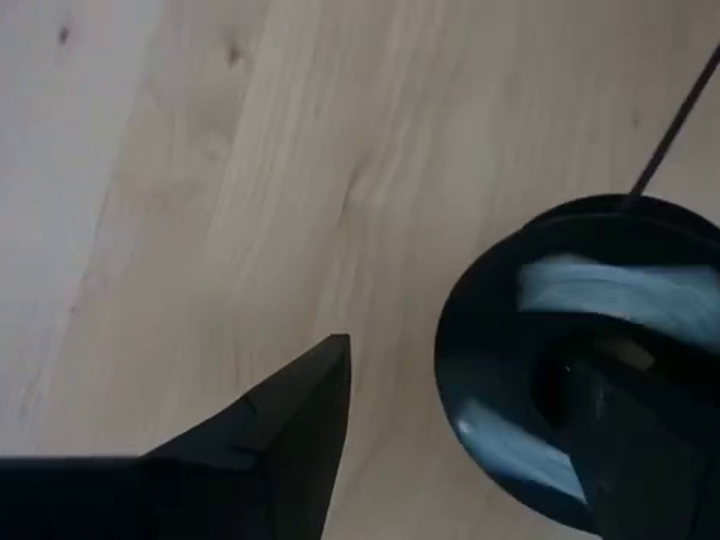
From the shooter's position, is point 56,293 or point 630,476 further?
point 56,293

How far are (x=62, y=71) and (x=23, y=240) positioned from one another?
5.9 centimetres

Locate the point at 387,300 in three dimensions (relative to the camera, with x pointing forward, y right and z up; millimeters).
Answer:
(136, 8, -9)

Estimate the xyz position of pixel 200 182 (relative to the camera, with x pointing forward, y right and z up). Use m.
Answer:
(0.156, -0.049, 0.027)

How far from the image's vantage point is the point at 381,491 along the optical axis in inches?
5.19

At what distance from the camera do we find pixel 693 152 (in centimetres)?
11.6

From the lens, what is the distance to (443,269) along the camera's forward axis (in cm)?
13.2

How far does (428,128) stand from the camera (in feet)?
0.45

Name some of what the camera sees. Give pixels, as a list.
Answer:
- small round black disc-shaped puck [627, 362]

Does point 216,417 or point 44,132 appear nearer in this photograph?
point 216,417

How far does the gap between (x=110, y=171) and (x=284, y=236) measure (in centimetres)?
6.6

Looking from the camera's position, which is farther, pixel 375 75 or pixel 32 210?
pixel 32 210

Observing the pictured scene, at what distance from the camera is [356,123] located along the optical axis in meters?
0.14

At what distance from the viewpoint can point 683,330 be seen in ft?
0.30

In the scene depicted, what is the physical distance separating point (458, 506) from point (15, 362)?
0.493ft

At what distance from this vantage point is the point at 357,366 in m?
0.14

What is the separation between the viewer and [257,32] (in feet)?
0.51

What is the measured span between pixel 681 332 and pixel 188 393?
5.24 inches
